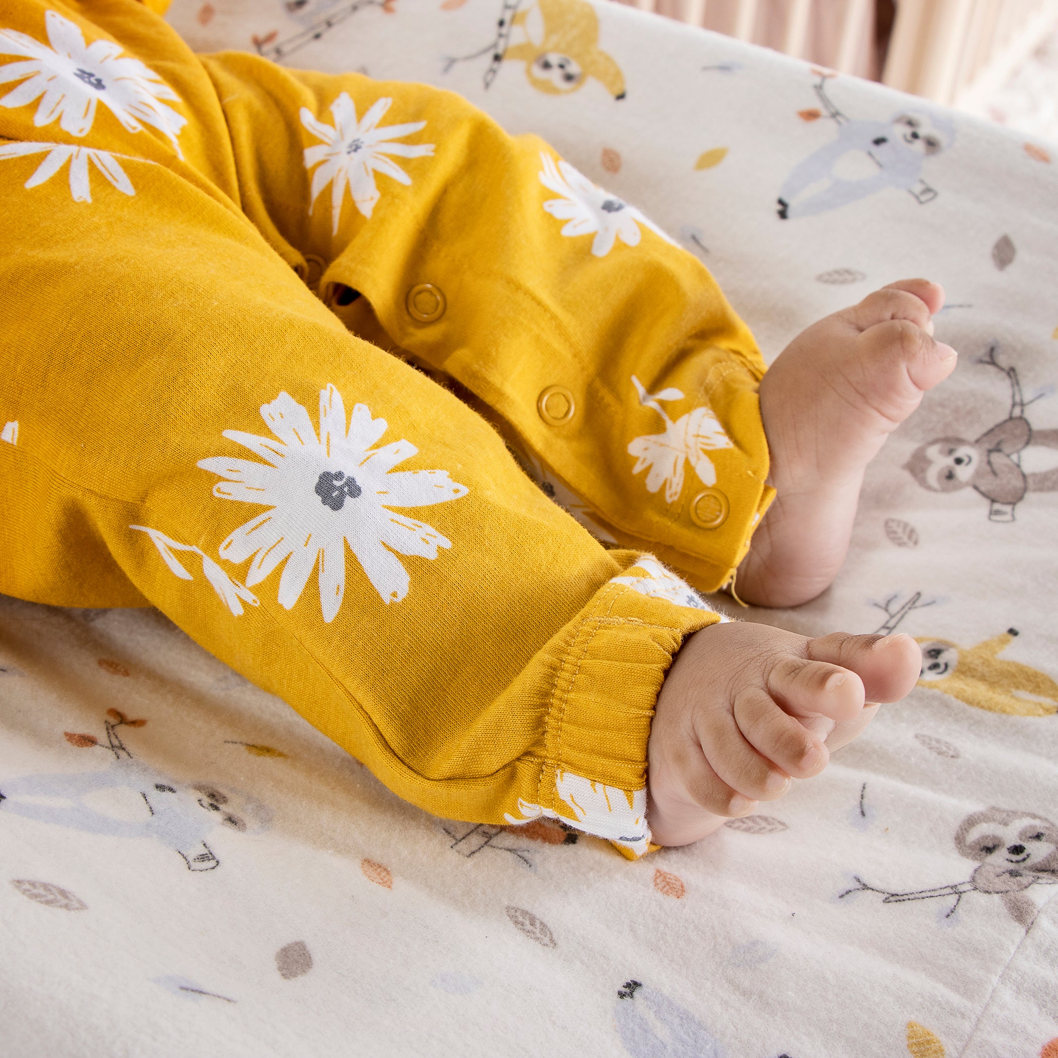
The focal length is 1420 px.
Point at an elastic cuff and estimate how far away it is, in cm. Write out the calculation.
Location: (614, 705)
Edge pixels: (576, 828), (656, 558)
Size in the image = √((656 − 576)² + (828 − 558)²) = 282 px
Physical size ≈ 7.2 cm
Depth = focal length × physical size ÷ size in the image = 1420 × 7.2 ÷ 282 = 36.3 cm
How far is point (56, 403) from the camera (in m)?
0.391
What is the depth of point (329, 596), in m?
0.375
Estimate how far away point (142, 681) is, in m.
0.432
